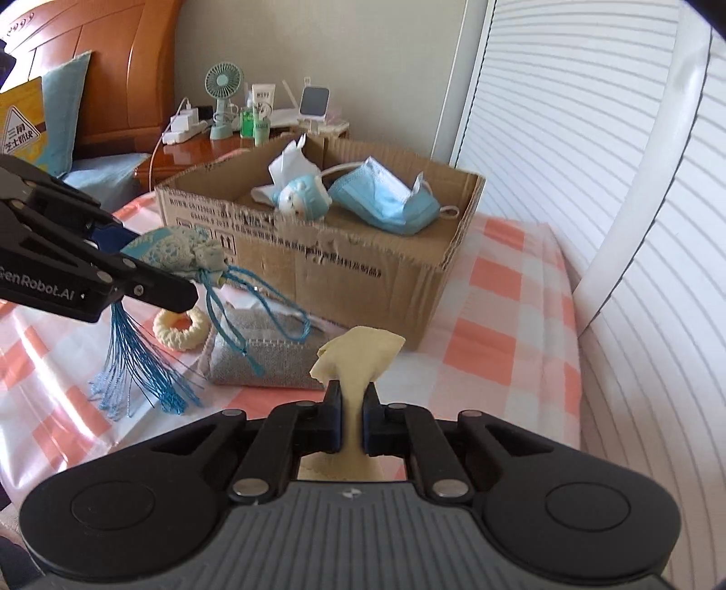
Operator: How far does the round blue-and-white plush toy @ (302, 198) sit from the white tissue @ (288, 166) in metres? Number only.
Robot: 0.058
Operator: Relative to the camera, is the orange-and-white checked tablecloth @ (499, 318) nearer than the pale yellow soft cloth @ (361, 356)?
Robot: Nope
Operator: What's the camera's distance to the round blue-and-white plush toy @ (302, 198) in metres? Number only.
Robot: 0.301
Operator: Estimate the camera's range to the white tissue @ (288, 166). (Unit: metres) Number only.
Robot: 0.329
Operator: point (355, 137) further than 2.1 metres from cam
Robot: Nope
